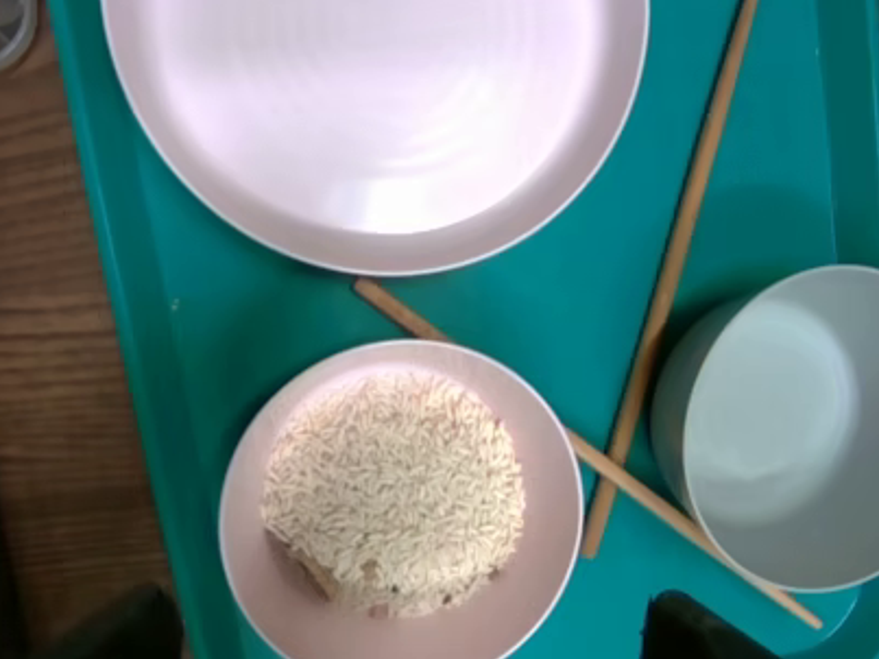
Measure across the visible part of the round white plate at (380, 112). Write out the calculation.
Actual size ≈ 16.6 cm
Opposite edges: (140, 124), (622, 124)
Size in pixels = 622 - 140 = 482 px
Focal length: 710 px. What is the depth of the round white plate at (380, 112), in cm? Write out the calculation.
Distance from the camera = focal length × actual size / size in pixels = 710 × 16.6 / 482 = 24.5 cm
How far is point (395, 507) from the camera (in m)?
0.260
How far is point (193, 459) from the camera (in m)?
0.262
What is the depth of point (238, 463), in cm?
22.5
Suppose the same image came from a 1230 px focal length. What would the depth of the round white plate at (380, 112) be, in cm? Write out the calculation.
Distance from the camera = focal length × actual size / size in pixels = 1230 × 16.6 / 482 = 42.4 cm
